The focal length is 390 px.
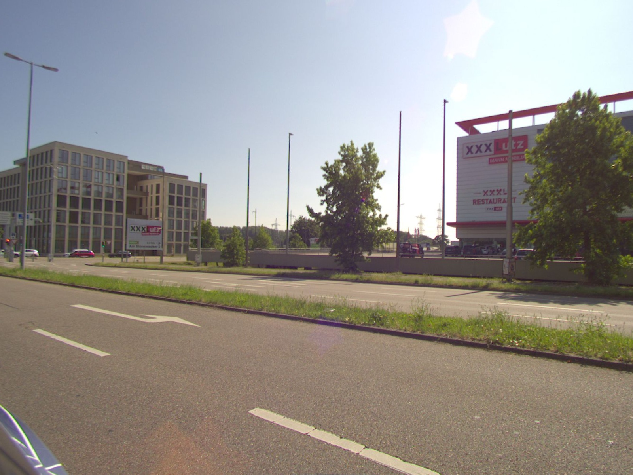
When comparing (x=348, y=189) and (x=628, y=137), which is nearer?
(x=628, y=137)

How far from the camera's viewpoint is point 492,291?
18.2 metres

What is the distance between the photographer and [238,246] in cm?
4017

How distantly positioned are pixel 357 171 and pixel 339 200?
2.66 meters

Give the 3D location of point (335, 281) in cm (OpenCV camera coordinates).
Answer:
(121, 263, 2440)

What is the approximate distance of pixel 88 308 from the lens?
1014 centimetres

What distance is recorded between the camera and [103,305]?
10.5 metres

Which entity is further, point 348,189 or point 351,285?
point 348,189

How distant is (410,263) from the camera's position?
3317cm

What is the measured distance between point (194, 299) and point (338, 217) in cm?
2145

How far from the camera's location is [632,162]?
736 inches

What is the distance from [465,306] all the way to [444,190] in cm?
2221

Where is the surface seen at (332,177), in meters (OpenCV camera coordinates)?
(1.25, -4.53, 30.46)

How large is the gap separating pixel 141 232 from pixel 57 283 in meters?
42.9

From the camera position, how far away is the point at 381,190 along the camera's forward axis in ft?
104

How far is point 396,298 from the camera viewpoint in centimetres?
1405

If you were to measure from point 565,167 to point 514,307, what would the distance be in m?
13.1

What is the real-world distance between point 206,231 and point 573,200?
61510mm

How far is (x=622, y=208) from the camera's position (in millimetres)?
19363

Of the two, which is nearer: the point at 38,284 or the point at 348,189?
the point at 38,284

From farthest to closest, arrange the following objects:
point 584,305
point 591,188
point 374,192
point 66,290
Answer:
point 374,192
point 591,188
point 66,290
point 584,305

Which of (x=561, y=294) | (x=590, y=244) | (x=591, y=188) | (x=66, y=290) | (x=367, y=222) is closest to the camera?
(x=66, y=290)

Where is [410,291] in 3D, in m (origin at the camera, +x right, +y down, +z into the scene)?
(4.28, 2.36, 17.70)
